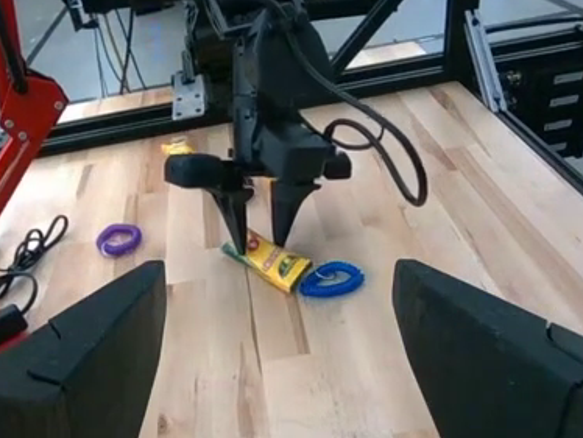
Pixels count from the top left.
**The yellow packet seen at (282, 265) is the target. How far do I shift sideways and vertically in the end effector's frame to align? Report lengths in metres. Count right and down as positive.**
[0.033, 0.179]

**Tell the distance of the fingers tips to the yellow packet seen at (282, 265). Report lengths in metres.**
0.384

